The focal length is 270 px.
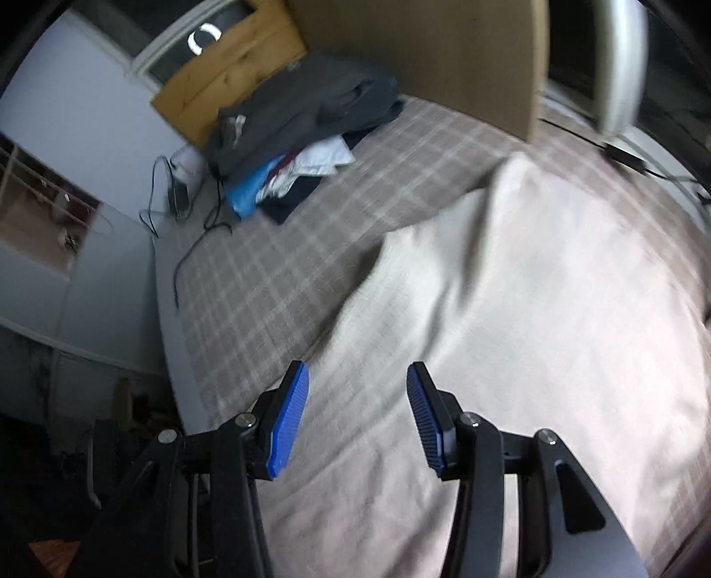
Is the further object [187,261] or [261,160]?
[187,261]

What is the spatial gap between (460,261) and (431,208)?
3.05 inches

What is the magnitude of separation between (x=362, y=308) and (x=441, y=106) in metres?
0.329

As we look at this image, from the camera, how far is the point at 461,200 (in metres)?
0.277

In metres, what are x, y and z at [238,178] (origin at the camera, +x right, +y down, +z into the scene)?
(-0.166, -0.166, 0.342)

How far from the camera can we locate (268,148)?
0.332m

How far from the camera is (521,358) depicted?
21.5 cm

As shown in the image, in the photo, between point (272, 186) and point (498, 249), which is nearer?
point (498, 249)

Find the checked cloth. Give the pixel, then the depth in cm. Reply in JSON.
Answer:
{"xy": [276, 276], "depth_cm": 35.9}

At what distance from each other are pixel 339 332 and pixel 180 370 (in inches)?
12.84

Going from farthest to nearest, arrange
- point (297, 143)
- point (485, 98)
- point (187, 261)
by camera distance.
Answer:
point (187, 261) > point (297, 143) > point (485, 98)

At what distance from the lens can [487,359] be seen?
0.752 feet

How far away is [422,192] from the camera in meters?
0.307

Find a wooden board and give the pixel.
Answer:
[445, 54]

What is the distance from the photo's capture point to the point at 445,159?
0.308 m

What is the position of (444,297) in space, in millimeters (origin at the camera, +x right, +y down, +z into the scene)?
(88, 2, 255)

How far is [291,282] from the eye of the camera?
343 mm

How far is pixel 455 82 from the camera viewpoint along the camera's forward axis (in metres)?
0.254

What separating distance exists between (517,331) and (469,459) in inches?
8.10
